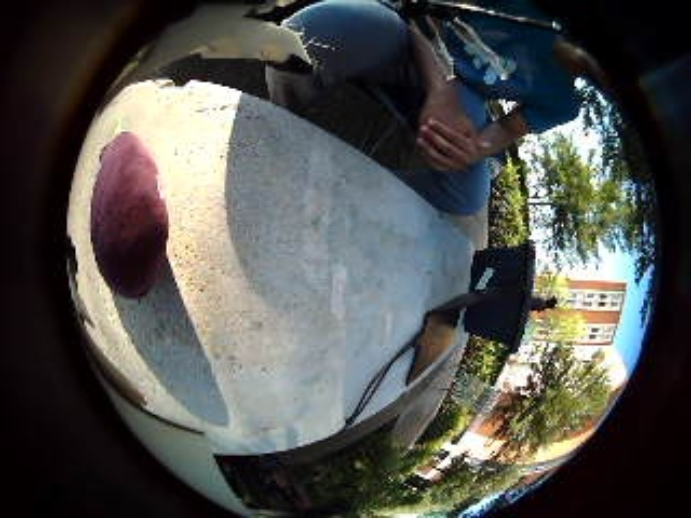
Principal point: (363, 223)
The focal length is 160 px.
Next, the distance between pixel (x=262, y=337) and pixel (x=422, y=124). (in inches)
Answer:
15.8 in
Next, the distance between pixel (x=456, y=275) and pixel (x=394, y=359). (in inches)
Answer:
15.6 in
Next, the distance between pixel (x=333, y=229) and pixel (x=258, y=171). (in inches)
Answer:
4.5 in
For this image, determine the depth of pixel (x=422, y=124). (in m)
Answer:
0.244 m
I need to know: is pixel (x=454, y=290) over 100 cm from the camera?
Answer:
no
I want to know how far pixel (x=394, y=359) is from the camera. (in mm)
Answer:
290 mm
